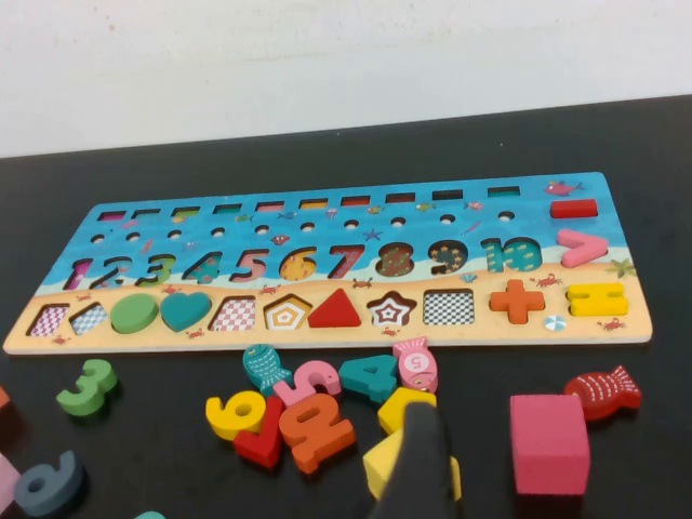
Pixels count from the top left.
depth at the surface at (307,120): 67 cm
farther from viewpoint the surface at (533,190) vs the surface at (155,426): the surface at (533,190)
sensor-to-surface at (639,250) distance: 47 cm
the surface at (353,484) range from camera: 36 cm
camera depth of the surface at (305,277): 50 cm
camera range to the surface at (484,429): 38 cm
